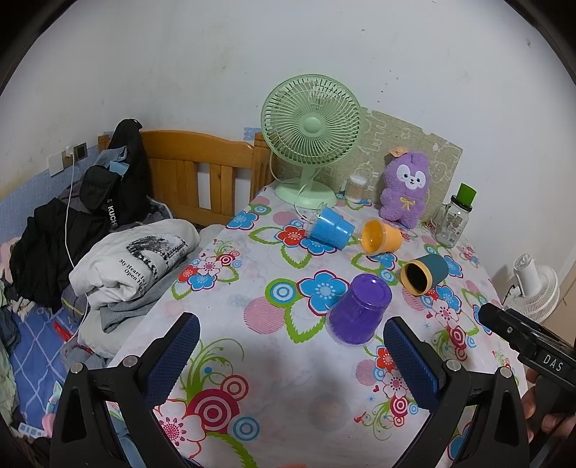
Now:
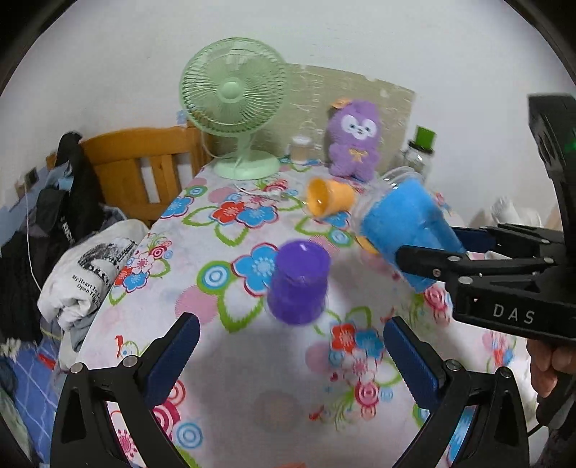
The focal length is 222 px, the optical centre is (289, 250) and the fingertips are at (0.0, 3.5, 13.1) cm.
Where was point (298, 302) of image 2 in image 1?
[361, 325]
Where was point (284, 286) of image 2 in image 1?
[352, 310]
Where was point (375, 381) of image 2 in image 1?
[406, 397]
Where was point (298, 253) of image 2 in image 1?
[369, 284]
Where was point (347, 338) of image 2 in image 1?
[388, 359]
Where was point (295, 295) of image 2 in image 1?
[359, 319]
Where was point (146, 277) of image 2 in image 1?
[213, 280]
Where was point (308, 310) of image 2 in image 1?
[364, 333]
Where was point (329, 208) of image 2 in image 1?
[380, 248]
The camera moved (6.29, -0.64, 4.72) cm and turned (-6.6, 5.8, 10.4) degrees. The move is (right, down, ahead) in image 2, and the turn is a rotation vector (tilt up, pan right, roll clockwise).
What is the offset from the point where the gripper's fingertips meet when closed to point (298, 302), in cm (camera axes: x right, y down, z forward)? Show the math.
In image 1: (361, 325)
Lens distortion: too large to triangulate
Estimated depth ≈ 21.1 cm
Right of the camera = (x - centre x) × depth / focal length = (298 - 289) × 21.1 / 222 = 0.9 cm
Down from the camera = (y - centre y) × depth / focal length = (302 - 250) × 21.1 / 222 = 4.9 cm
Offset = (right, down, depth) - fingertips = (0.9, 4.9, 21.1) - (0.0, 3.5, 13.1) = (0.9, 1.4, 8.0) cm
Between the fingers? no
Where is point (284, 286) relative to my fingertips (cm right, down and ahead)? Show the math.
In image 1: (352, 310)
Lens distortion: too large to triangulate
Estimated depth ≈ 20.4 cm
Right of the camera = (x - centre x) × depth / focal length = (284 - 289) × 20.4 / 222 = -0.5 cm
Down from the camera = (y - centre y) × depth / focal length = (286 - 250) × 20.4 / 222 = 3.3 cm
Offset = (right, down, depth) - fingertips = (-0.5, 3.3, 20.4) - (0.0, 3.5, 13.1) = (-0.5, -0.2, 7.3) cm
Between the fingers? no
